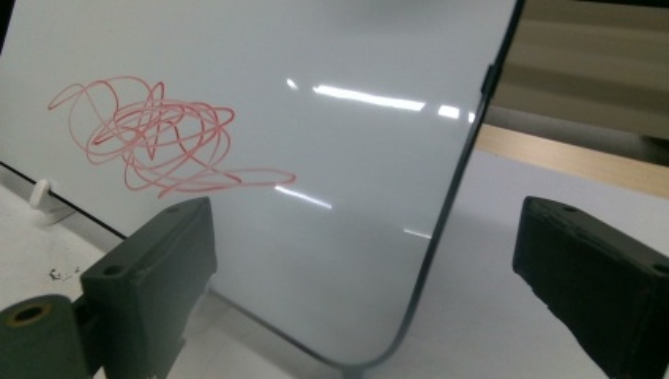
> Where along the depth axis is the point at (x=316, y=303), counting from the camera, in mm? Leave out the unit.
165
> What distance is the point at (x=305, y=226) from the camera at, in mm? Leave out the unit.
171
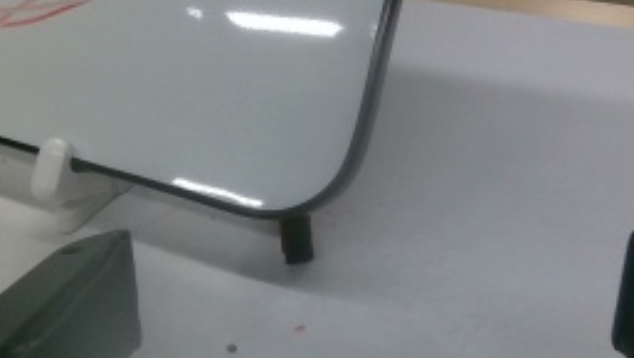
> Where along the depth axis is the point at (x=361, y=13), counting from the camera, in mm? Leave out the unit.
168
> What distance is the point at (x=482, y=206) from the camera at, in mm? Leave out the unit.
216
